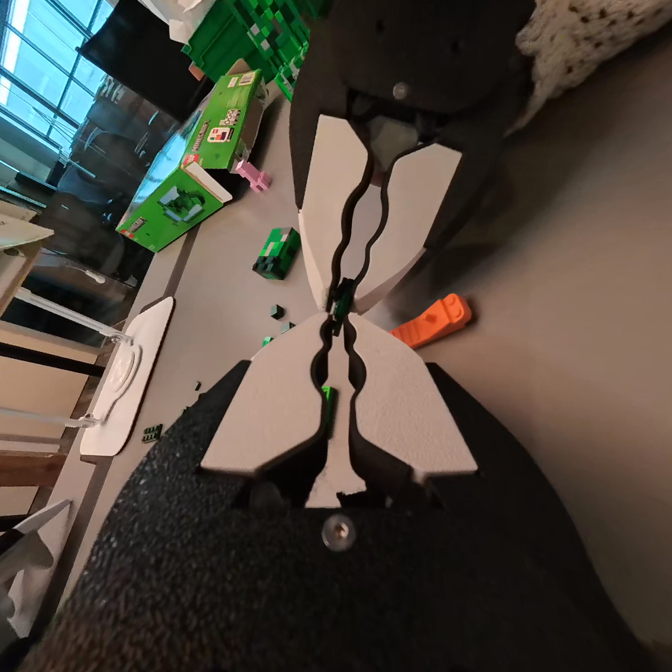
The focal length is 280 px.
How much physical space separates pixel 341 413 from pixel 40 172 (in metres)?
6.718

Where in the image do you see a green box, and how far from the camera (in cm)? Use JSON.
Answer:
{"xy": [193, 163], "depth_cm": 37.8}

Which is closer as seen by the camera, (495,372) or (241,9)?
(495,372)

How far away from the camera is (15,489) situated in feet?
8.145

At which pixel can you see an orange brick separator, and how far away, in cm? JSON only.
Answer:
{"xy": [432, 322], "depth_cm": 15.1}

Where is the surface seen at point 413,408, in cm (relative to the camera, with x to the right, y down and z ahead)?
(2.2, 2.0, 7.9)

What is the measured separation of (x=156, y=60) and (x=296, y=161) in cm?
158.0

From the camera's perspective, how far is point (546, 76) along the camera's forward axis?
15.3 cm

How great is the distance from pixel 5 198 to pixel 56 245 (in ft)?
6.842

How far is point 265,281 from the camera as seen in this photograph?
0.289 meters

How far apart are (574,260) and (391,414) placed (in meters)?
0.123

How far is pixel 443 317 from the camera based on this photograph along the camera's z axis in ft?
0.479

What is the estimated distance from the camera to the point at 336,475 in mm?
161

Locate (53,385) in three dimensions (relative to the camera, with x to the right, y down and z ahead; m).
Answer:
(-2.871, 0.500, 2.864)

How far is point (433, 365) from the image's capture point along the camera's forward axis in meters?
0.095

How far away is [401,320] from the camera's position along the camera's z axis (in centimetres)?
17.4

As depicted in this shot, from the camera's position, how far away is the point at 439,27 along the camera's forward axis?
10.7cm

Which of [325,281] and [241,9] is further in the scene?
[241,9]

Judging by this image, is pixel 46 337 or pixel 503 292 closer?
pixel 503 292

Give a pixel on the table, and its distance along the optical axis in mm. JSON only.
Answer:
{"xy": [545, 327], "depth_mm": 127}
